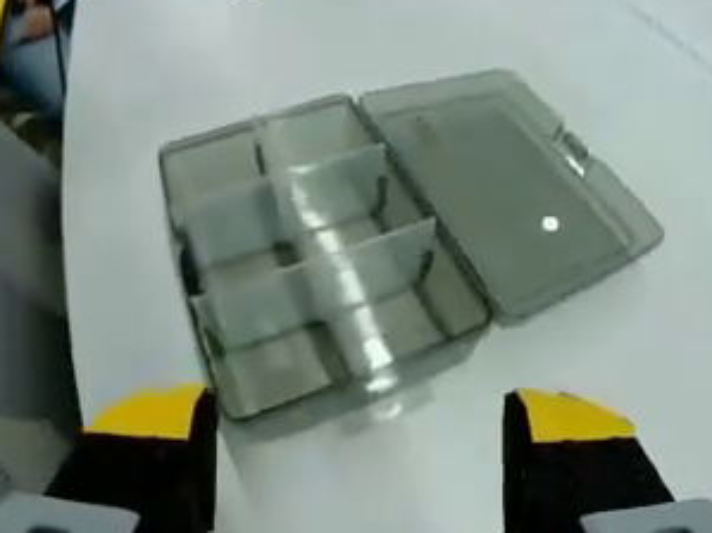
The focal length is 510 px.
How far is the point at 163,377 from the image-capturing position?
0.769ft

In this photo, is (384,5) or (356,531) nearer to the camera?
(356,531)

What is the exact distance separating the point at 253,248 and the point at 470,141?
0.460 feet

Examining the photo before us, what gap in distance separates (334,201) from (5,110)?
108.8cm

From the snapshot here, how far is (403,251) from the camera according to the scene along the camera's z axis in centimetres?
23.1

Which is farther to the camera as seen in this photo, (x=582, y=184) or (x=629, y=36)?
(x=629, y=36)

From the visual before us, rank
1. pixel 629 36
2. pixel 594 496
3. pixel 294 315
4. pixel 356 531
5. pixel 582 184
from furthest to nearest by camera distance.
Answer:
pixel 629 36
pixel 582 184
pixel 294 315
pixel 356 531
pixel 594 496

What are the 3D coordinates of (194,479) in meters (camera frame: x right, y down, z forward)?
(-0.028, 0.039, 0.082)

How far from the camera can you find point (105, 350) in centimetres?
24.1

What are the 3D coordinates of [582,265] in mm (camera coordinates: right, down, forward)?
(114, 3, 238)

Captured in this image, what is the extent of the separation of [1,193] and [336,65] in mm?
266

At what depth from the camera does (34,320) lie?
0.257 metres

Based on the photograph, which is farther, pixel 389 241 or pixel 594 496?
pixel 389 241

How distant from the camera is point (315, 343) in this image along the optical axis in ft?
0.804

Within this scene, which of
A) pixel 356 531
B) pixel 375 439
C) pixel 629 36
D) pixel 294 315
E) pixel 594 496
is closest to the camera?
pixel 594 496

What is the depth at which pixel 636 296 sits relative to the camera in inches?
9.99

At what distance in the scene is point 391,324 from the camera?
0.820ft

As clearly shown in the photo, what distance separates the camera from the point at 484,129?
0.292 metres

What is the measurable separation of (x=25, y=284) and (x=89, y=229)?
55mm

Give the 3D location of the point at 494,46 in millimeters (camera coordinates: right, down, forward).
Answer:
(118, -183, 385)

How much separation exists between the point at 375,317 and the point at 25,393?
0.193m

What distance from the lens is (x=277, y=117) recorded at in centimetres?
27.1

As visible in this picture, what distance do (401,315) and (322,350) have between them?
4.3 centimetres
